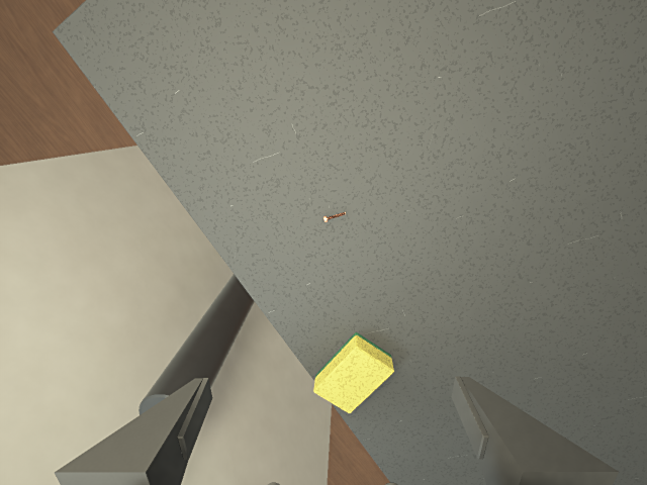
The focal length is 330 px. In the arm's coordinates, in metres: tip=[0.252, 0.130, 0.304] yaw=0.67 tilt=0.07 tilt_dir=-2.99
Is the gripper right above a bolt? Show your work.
Bolt: at (334, 216)
Where the gripper would land: (341, 215)
Error right in the picture ≈ -0.009 m
Error up in the picture ≈ -0.002 m
Picture right, in the arm's axes = (cos(yaw), sin(yaw)) = (cos(0.67), sin(0.67)) = (0.784, 0.621)
Picture up, in the arm's axes = (-sin(yaw), cos(yaw)) = (-0.621, 0.784)
Move = error right * picture right + error up * picture up = -0.009 * (0.784, 0.621) + (-0.002) * (-0.621, 0.784) = (-0.006, -0.007) m
New position = tip + move = (0.252, 0.130) + (-0.006, -0.007) = (0.246, 0.123) m
Distance to move = sqrt((-0.006)^2 + (-0.007)^2) = 0.009 m
Lined up (within 0.02 m)? 0.009 < 0.02, so yes
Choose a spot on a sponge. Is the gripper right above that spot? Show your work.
Sponge: at (353, 373)
Where the gripper would land: (341, 215)
Error right in the picture ≈ 0.015 m
Error up in the picture ≈ -0.216 m
Picture right, in the arm's axes = (cos(yaw), sin(yaw)) = (cos(0.67), sin(0.67)) = (0.784, 0.621)
Picture up, in the arm's axes = (-sin(yaw), cos(yaw)) = (-0.621, 0.784)
Move = error right * picture right + error up * picture up = 0.015 * (0.784, 0.621) + (-0.216) * (-0.621, 0.784) = (0.146, -0.160) m
New position = tip + move = (0.252, 0.130) + (0.146, -0.160) = (0.398, -0.030) m
Distance to move = sqrt(0.146^2 + (-0.160)^2) = 0.217 m
Lined up (within 0.02 m)? 0.217 >= 0.02, so no
